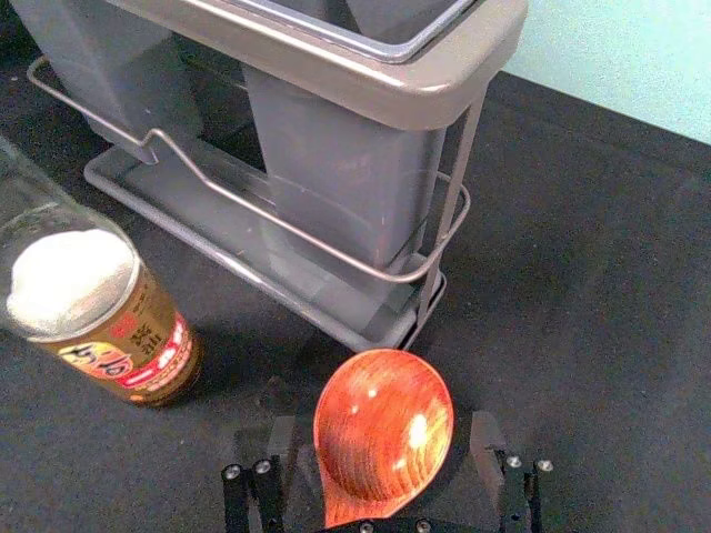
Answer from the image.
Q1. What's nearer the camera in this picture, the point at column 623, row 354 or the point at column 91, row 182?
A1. The point at column 623, row 354.

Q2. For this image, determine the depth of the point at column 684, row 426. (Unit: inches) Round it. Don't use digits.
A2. Eight inches.

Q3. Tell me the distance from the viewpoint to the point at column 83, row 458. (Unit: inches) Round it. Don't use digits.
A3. Eight inches.

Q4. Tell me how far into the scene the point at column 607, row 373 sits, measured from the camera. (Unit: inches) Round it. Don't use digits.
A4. Nine inches.

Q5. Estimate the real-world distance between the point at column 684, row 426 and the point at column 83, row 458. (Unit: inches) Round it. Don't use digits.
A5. Eleven inches.

